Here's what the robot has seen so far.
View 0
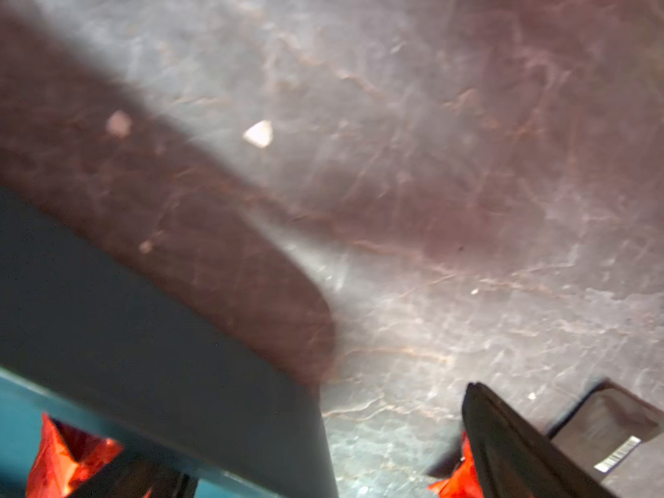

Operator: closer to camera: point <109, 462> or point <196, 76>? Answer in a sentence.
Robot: Point <109, 462> is closer to the camera.
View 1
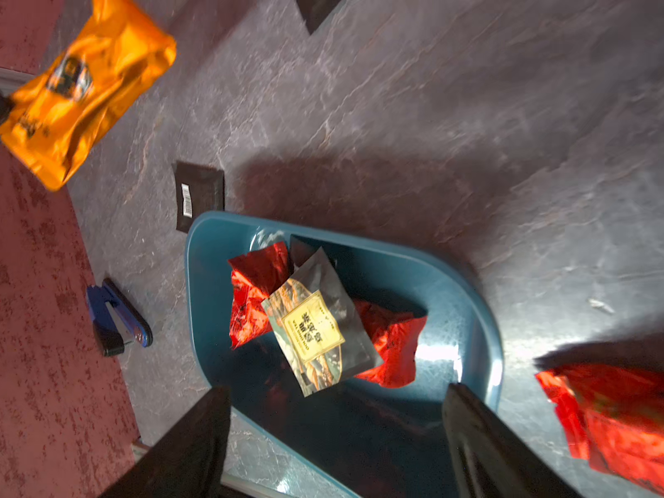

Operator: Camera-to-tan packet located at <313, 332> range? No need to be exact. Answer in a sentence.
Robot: The depth is 200 millimetres.
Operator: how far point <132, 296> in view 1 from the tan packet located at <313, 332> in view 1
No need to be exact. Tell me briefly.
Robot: Just about 432 millimetres.
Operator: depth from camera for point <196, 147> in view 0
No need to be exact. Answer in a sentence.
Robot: Point <196, 147> in view 0 sits about 106 millimetres away.
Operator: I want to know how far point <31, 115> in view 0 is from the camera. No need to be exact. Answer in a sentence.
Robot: The camera is 95 millimetres from point <31, 115> in view 0.
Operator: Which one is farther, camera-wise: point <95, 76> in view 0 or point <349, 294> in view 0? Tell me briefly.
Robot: Point <349, 294> in view 0, I'd say.
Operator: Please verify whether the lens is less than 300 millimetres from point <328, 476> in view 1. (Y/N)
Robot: Y.
